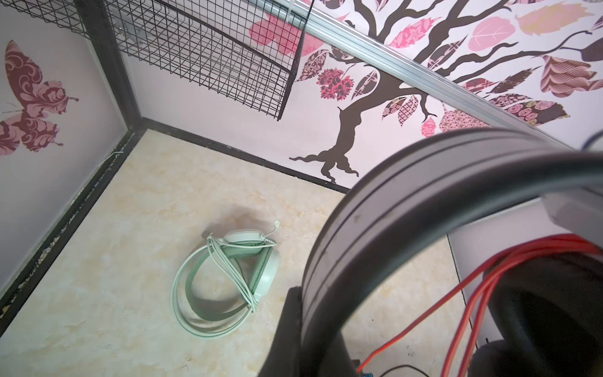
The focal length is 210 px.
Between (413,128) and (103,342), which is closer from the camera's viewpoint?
(103,342)

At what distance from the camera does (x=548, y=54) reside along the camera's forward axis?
0.39 m

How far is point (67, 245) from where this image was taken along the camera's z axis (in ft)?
1.37

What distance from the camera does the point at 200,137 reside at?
0.66 meters

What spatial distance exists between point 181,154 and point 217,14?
35.0 centimetres

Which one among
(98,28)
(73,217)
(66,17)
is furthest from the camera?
(73,217)

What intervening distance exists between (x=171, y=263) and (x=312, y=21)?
539 mm

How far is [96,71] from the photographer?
45.4cm

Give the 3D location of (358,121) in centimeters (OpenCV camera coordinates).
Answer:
(14.6, -14.7, 57.1)

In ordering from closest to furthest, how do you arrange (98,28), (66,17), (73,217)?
(66,17) → (98,28) → (73,217)

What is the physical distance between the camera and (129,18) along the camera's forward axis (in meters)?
0.41

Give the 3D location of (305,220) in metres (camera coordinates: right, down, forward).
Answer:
(0.001, 0.116, 0.642)

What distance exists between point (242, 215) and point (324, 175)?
1.027 ft

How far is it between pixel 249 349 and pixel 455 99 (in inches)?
25.80

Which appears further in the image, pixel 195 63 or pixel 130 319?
pixel 195 63

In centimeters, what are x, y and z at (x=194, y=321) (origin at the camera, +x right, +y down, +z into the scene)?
(-22.9, 27.5, 43.7)

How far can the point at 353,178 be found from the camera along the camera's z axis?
75.6 cm

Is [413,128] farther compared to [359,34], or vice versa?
[413,128]

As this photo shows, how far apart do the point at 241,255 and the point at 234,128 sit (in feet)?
1.11

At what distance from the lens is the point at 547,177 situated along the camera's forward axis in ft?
0.15

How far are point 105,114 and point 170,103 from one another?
0.466 ft

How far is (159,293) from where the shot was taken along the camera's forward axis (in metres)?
0.44

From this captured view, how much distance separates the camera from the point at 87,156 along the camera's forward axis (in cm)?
49.9
